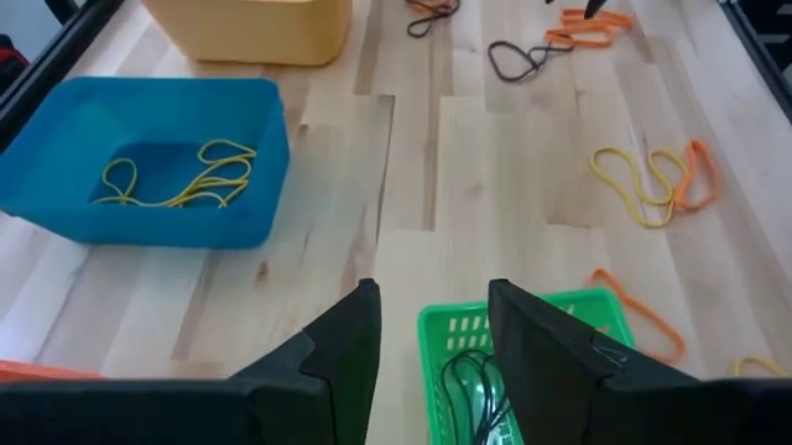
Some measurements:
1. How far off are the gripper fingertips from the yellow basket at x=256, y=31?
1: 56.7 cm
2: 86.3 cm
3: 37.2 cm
3
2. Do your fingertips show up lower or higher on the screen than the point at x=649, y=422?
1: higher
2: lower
1
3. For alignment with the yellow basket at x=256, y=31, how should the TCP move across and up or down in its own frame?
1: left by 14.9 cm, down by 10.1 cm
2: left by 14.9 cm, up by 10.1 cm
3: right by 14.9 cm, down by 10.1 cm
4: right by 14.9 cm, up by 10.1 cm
2
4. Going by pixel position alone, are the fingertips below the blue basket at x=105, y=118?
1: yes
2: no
1
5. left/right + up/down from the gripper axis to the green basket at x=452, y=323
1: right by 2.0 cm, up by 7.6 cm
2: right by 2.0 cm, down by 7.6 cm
2
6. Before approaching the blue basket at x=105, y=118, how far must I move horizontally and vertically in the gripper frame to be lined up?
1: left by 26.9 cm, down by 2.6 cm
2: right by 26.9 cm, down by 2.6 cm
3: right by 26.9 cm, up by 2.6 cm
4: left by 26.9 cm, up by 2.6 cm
4
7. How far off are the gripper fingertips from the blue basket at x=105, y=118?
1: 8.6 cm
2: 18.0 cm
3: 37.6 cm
3
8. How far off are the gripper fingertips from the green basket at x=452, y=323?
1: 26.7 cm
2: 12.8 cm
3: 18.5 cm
2
